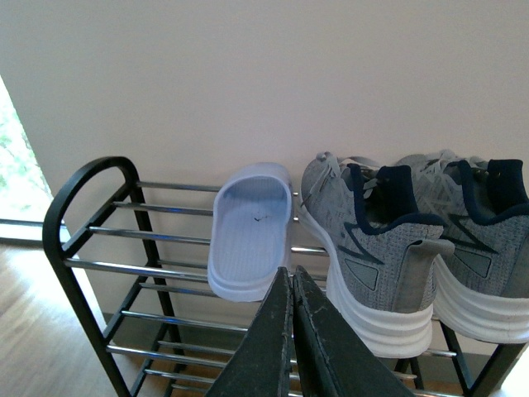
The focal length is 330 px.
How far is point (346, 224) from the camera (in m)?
0.279
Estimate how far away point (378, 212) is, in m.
0.344
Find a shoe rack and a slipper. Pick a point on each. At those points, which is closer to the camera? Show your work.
Shoe rack: pixel (103, 217), depth: about 45.2 cm
Slipper: pixel (252, 227), depth: about 38.9 cm
Comparison: 38.9 < 45.2
Closer to the camera: slipper
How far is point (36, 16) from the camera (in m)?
0.436
